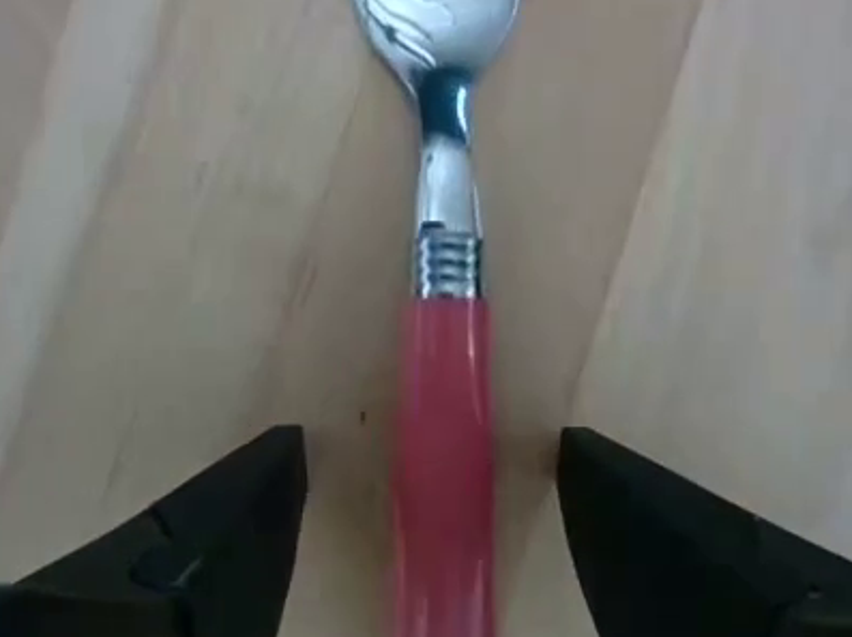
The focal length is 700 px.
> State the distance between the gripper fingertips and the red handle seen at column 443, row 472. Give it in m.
That's about 0.005 m.
